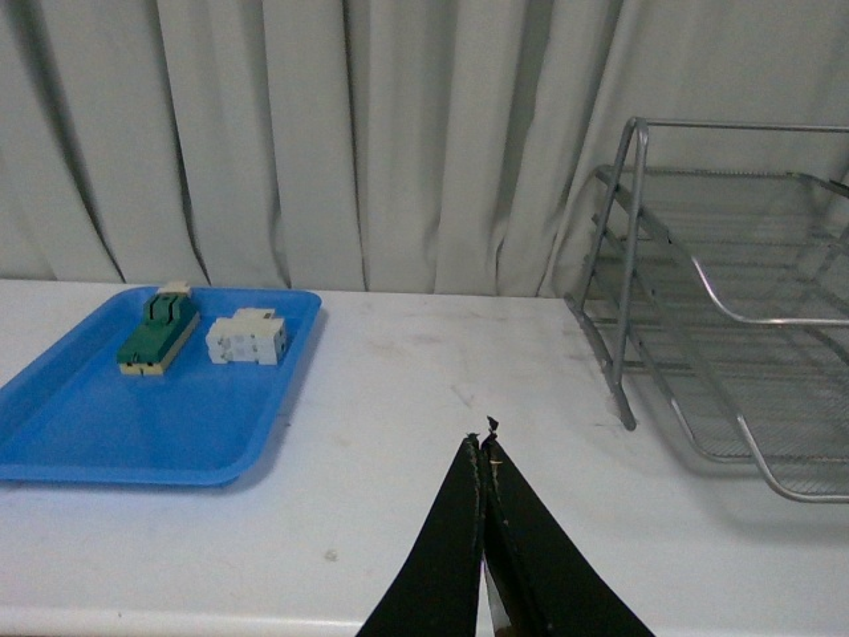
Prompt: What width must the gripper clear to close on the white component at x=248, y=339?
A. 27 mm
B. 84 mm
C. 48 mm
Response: B. 84 mm

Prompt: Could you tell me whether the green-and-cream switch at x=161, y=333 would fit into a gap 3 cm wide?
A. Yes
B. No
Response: B. No

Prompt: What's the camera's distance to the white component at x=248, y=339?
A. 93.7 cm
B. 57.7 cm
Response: B. 57.7 cm

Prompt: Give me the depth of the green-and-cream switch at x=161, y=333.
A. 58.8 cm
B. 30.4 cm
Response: A. 58.8 cm

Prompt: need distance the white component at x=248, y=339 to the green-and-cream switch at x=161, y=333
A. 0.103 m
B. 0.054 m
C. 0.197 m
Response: A. 0.103 m

